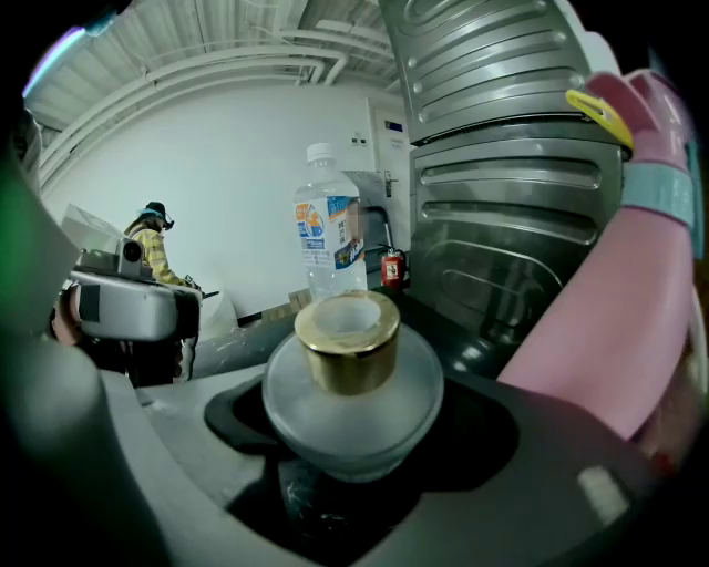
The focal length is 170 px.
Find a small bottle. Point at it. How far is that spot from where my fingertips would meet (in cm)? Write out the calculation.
Where the fingertips would meet: pixel (346, 359), depth ≈ 10.7 cm
Small bottle: pixel (330, 237), depth ≈ 16.2 cm
Forward = object depth - fingertip depth = 16.2 - 10.7 = 5.5 cm
Right of the fingertips ≈ -1.9 cm
Down from the fingertips ≈ -9.6 cm
Distance = √(forward² + right² + down²) = √(5.5² + (-1.9)² + (-9.6)²) = 11.2 cm
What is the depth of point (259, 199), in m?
1.389
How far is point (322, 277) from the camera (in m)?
0.185
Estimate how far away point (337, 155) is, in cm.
157.7
